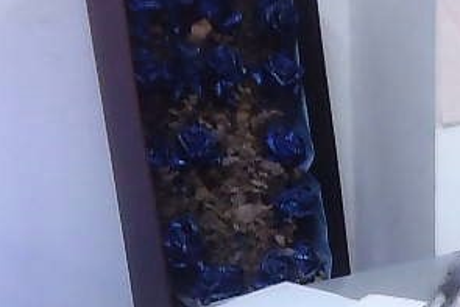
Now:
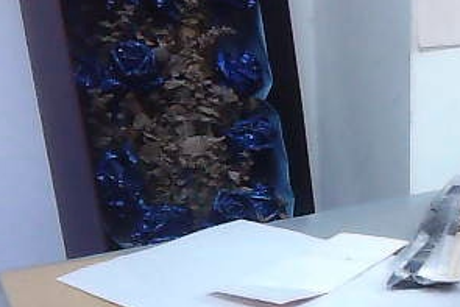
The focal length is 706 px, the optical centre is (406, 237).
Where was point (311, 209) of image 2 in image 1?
[346, 269]
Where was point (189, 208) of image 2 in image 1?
[241, 268]
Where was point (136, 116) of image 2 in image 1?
[197, 189]
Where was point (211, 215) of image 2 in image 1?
[260, 275]
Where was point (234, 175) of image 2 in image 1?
[280, 238]
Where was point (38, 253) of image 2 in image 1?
[109, 306]
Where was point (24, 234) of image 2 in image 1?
[97, 290]
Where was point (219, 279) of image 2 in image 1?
out of view
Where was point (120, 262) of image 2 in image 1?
out of view
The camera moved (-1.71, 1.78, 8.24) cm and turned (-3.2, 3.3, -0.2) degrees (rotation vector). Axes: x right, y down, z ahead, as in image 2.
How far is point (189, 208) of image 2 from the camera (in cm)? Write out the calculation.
Match in image 1: (241, 268)
Lens distortion: small
With the camera's turn undone = (241, 268) rotated by (3.2, -3.3, 0.2) degrees = (198, 228)
Disparity in y = 228 - 208 = 20 px
Pixels from centre = 228 - 237 = -9 px
Depth = (focal length × move down - pixels from centre × move ahead) / disparity = (706 × 1.78 - (-9) × 8.24) / 20 = (1256.68 - (-74.16)) / 20 = 1330.84 / 20 = 66.5 cm
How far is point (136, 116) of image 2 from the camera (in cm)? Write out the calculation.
Match in image 1: (197, 189)
Lens distortion: small
With the camera's turn undone = (197, 189) rotated by (3.2, -3.3, 0.2) degrees = (151, 147)
Disparity in y = 147 - 116 = 31 px
Pixels from centre = 147 - 237 = -90 px
Depth = (focal length × move down - pixels from centre × move ahead) / disparity = (706 × 1.78 - (-90) × 8.24) / 31 = (1256.68 - (-741.6)) / 31 = 1998.28 / 31 = 64.5 cm
